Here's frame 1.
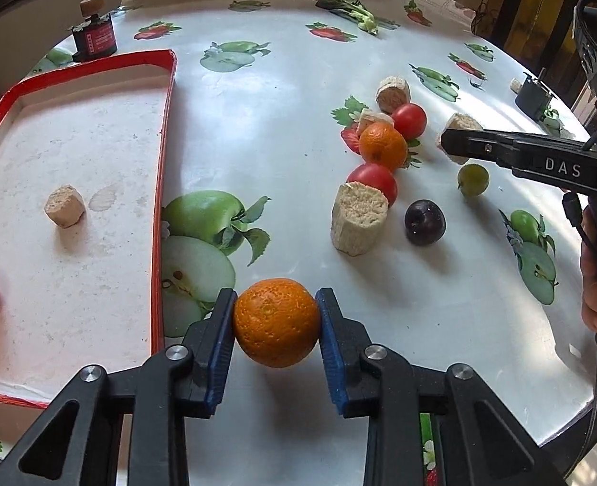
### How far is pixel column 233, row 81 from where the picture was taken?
Its depth is about 25.1 centimetres.

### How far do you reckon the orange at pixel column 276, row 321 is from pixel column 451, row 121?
~17.8 centimetres

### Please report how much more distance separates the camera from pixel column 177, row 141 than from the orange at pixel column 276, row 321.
It's 9.8 centimetres farther away.

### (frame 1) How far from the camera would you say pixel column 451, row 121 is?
Around 17.6 centimetres.

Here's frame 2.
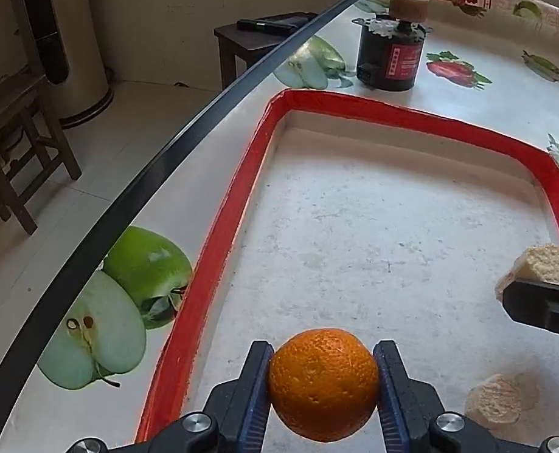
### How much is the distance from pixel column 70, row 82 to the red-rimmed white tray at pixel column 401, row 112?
About 179.2 centimetres apart.

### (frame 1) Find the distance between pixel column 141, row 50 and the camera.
Somewhere near 28.3 centimetres.

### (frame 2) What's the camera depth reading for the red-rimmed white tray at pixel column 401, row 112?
I'd say 23.4 centimetres.

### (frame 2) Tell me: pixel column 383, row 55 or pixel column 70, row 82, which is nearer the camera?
Closer: pixel column 383, row 55

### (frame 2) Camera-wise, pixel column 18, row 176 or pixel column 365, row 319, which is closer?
pixel column 365, row 319

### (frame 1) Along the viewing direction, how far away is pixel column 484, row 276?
Pixel column 484, row 276 sits about 17.5 centimetres away.

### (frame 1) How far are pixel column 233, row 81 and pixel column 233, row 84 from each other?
Best guess: 0.8 centimetres.

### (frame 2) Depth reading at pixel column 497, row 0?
Roughly 39.1 centimetres.

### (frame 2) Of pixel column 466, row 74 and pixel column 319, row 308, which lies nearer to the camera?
Pretty sure it's pixel column 319, row 308.

